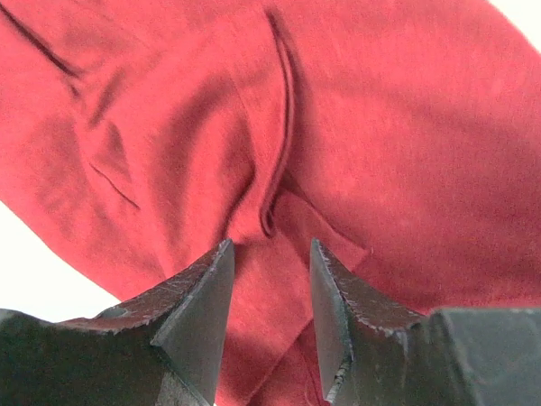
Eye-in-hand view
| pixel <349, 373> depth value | 60mm. |
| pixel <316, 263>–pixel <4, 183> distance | 198mm. |
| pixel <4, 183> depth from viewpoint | 213mm. |
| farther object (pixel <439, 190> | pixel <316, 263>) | Pixel <439, 190>. |
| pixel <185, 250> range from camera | 184mm. |
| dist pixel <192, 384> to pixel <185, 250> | 102mm. |
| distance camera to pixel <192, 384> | 87mm. |
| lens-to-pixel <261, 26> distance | 148mm. |
